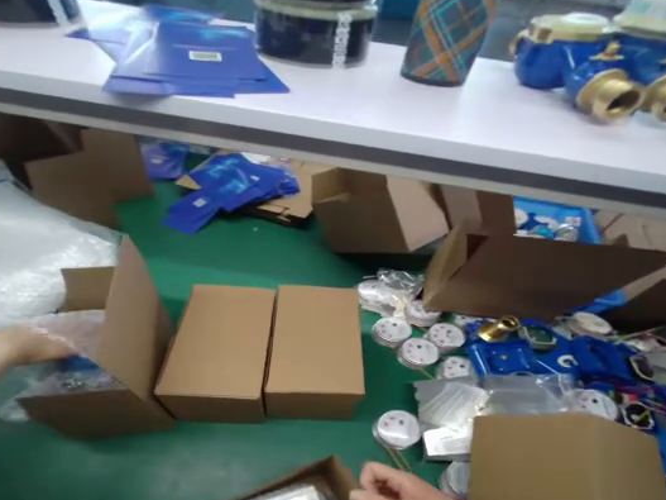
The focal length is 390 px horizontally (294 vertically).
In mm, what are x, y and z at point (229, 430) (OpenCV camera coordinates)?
(-149, 341, 500)

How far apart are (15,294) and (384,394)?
645 millimetres

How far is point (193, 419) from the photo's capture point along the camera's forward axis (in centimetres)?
48.9

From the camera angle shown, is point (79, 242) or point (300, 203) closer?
point (79, 242)

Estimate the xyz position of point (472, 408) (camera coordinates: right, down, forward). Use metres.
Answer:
(0.195, 0.290, 0.503)

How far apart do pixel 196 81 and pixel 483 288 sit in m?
0.56

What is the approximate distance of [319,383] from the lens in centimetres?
45.1

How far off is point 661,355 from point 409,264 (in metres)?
0.50

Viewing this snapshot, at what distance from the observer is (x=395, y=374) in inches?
24.69

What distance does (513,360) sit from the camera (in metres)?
0.61

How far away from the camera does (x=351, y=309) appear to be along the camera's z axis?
1.849 feet

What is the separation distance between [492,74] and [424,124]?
0.21 meters

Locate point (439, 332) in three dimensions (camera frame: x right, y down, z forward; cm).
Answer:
(19.3, 19.7, 69.0)

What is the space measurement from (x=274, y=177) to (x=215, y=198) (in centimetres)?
15.2

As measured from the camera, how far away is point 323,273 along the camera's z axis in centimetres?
81.3

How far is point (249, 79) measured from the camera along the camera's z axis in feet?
1.20

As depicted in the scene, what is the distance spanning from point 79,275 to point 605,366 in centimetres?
84.5

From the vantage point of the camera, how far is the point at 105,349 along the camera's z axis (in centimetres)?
35.7

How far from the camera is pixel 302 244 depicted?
0.91 meters
